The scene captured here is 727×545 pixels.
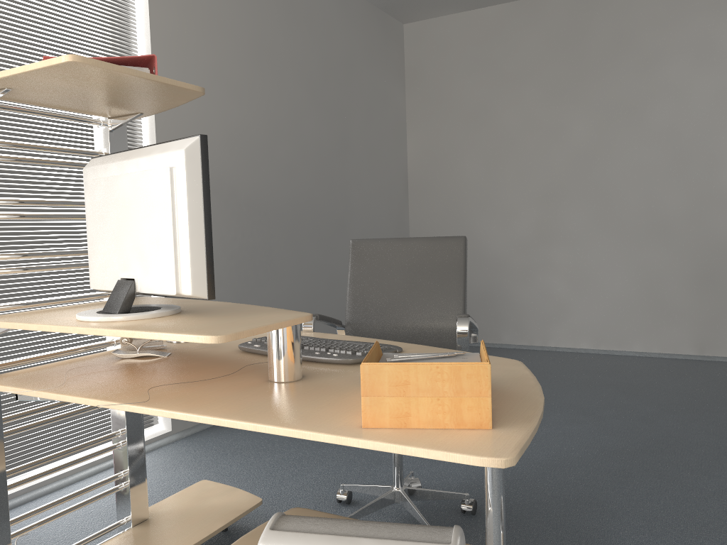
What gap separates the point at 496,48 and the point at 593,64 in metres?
0.84

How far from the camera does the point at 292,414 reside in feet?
3.96

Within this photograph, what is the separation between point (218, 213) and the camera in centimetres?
367

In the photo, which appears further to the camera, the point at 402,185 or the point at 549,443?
the point at 402,185

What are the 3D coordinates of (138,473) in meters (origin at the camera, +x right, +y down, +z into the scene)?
(-0.74, 0.66, 2.08)

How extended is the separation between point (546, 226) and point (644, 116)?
3.73 ft

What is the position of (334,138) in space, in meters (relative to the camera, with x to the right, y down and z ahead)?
(-0.22, -1.02, 4.79)

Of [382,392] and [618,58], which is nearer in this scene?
[382,392]

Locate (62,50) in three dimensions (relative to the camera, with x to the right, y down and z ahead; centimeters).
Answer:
(-137, -101, 287)

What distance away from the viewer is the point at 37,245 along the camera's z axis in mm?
2761

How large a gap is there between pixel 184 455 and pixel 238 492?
3.01ft

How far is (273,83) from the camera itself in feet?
13.5

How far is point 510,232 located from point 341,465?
322 centimetres

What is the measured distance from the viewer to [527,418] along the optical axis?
3.73 ft

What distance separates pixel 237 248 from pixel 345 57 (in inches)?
78.8

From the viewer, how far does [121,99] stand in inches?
67.5

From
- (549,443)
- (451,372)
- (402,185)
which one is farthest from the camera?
(402,185)

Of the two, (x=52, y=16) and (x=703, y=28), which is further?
(x=703, y=28)

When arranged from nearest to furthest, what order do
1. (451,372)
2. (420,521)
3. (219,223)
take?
(451,372) < (420,521) < (219,223)

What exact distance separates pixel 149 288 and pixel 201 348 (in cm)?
48

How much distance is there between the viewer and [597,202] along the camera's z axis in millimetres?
5164

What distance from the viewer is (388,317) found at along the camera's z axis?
250 centimetres

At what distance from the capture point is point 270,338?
147 centimetres
